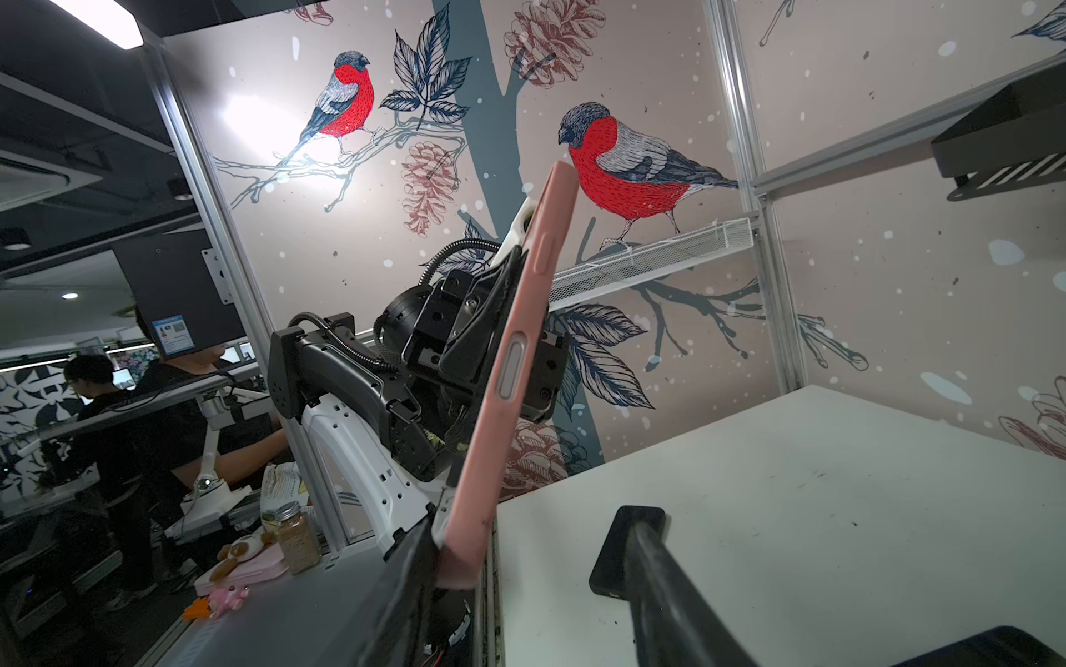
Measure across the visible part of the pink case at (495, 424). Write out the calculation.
Physical size: about 14.1 cm
Endpoints: (453, 588), (562, 163)
Apparent size = sqrt((562 - 453)^2 + (588 - 163)^2) = 439 px
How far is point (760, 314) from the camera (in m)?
0.838
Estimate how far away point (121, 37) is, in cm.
54.0
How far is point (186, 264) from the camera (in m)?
0.760
